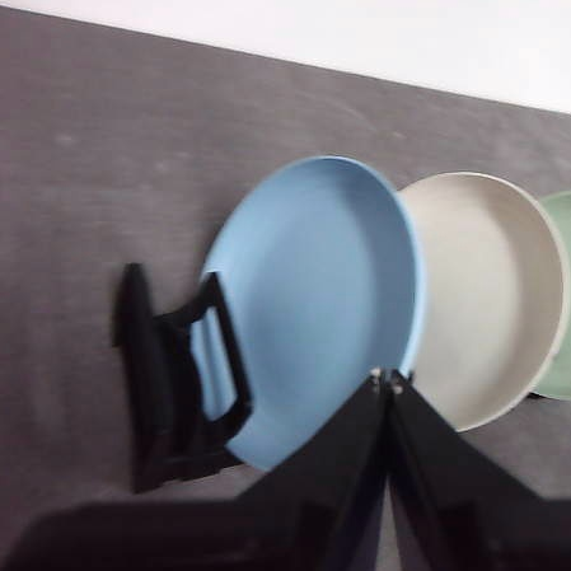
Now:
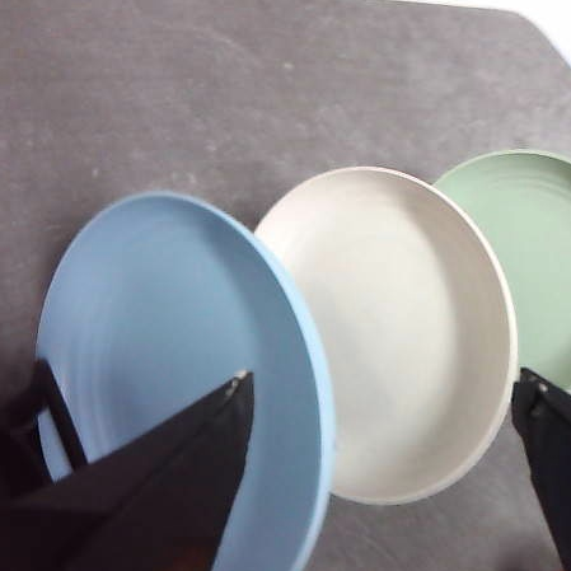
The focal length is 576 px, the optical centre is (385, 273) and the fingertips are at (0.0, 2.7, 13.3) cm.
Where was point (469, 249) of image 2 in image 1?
[540, 241]
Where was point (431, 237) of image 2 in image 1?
[510, 234]
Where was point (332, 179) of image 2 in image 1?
[436, 182]
